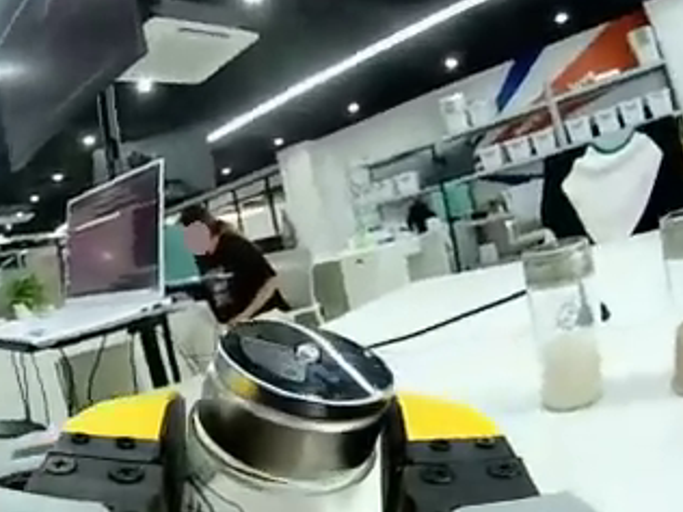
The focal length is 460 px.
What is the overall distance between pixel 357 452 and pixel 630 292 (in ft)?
1.90

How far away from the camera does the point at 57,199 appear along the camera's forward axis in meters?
5.09

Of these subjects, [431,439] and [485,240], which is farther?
[485,240]

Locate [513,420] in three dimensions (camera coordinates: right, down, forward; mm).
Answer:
(132, 127, 317)

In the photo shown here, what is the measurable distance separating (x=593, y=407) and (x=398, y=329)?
1.492 ft

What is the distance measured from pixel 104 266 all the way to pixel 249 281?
4.779 feet

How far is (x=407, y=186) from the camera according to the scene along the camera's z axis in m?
5.62

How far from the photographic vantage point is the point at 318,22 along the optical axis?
12.512ft

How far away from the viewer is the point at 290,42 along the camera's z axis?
4035 millimetres

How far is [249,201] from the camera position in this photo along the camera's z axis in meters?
6.13

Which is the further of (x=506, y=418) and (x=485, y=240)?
(x=485, y=240)

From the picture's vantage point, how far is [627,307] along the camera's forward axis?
47.2 cm

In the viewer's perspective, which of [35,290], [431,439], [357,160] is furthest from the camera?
[357,160]

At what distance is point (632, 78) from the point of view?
3.88 meters

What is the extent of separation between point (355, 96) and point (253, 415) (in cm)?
594.0

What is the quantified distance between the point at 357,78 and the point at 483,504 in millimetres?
5687

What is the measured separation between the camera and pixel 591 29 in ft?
13.75

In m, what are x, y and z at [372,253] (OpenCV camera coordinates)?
(0.248, -0.015, 3.619)

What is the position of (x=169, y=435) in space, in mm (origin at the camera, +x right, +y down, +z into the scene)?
(-37, 41, 92)

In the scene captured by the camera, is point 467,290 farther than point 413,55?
No

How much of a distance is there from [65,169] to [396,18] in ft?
14.04

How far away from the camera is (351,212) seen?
5996 millimetres

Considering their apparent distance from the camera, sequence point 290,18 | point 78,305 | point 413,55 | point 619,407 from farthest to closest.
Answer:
point 413,55
point 290,18
point 78,305
point 619,407
